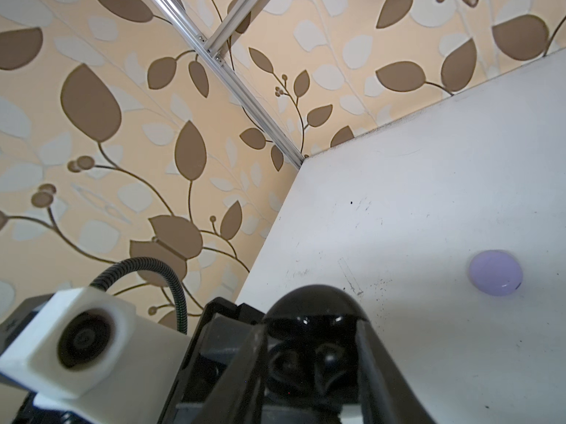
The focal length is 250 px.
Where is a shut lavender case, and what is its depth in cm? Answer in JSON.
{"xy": [496, 272], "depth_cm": 29.1}
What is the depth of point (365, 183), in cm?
56.0
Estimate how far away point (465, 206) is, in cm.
37.1
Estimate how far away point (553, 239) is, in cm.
27.6
